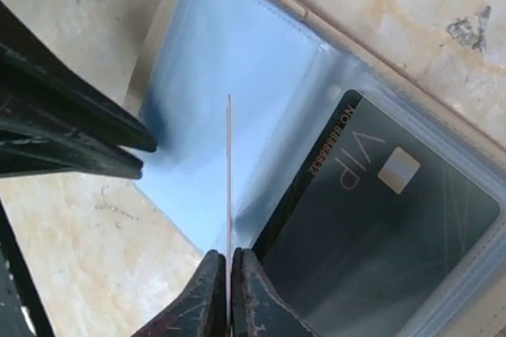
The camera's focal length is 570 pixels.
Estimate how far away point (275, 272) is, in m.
0.190
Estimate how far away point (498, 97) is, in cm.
14.9
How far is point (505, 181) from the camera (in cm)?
14.0
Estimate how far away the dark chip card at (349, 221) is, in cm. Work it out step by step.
True size ≈ 5.3 cm
Endpoints: (294, 178), (435, 289)
Size in the image = √((435 - 294)² + (289 - 178)²) = 179 px
Depth = focal length · true size / size in the image = 570 · 5.3 / 179 = 16.9 cm
